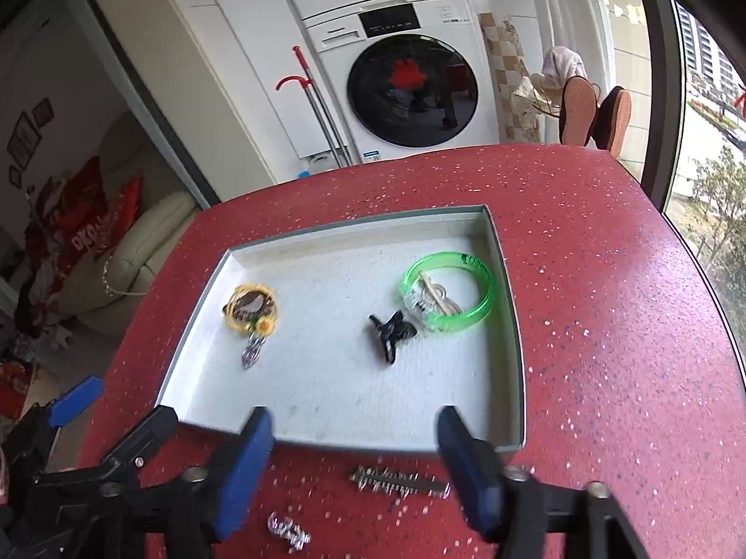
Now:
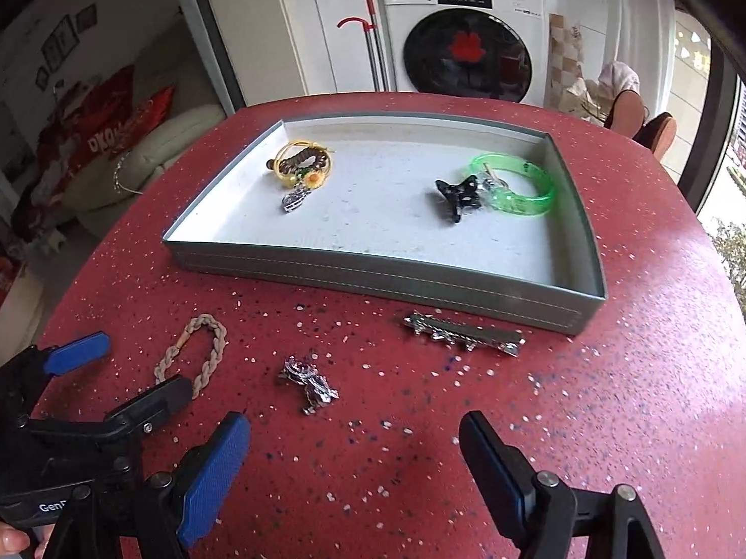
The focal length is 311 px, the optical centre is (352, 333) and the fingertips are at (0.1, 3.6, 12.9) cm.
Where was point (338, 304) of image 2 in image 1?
[301, 463]
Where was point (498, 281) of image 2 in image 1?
[422, 452]
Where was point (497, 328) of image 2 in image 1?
[429, 472]
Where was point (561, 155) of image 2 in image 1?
[497, 234]
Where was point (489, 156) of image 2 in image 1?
[424, 258]
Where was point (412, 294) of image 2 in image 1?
[357, 450]
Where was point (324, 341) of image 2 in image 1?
[294, 496]
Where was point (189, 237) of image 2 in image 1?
[174, 402]
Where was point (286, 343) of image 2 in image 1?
[266, 498]
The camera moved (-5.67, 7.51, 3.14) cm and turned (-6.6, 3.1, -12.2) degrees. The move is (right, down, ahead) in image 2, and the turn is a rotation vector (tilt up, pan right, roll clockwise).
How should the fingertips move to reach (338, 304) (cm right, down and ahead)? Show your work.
Match in image 1: (301, 463)
Lens distortion: too large to triangulate
Depth: about 18.3 cm
Right of the camera = (x - centre x) * depth / focal length = (338 - 352) * 18.3 / 311 = -0.8 cm
Down from the camera = (y - centre y) * depth / focal length = (304 - 333) * 18.3 / 311 = -1.7 cm
From the fingertips = (right, down, depth) - fingertips = (-0.8, -1.7, 18.3) - (0.1, 3.6, 12.9) = (-0.9, -5.3, 5.4) cm
Between the fingers? no
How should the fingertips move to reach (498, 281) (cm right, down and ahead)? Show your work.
Match in image 1: (422, 452)
Lens distortion: too large to triangulate
Depth: about 13.3 cm
Right of the camera: about 6.9 cm
Down from the camera: about -2.5 cm
From the fingertips = (right, down, depth) - fingertips = (6.9, -2.5, 13.3) - (0.1, 3.6, 12.9) = (6.8, -6.1, 0.4) cm
Between the fingers? no
